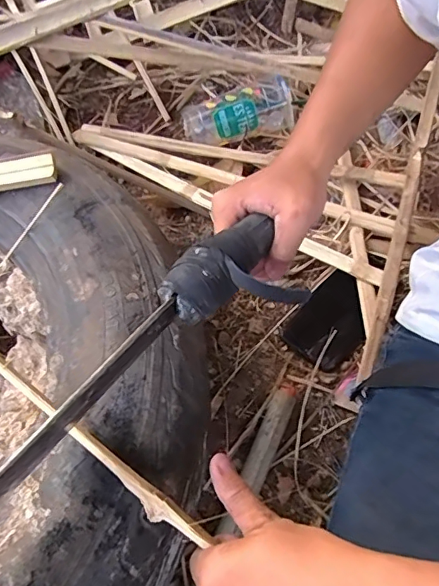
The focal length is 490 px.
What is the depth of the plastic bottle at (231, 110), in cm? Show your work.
Endpoints: (183, 126), (291, 99)
Physical size ~ 16.5 cm
Size in the image = sqrt((291 - 183)**2 + (126 - 99)**2) = 111 px
Depth = focal length * physical size / size in the image = 490 * 16.5 / 111 = 72.8 cm
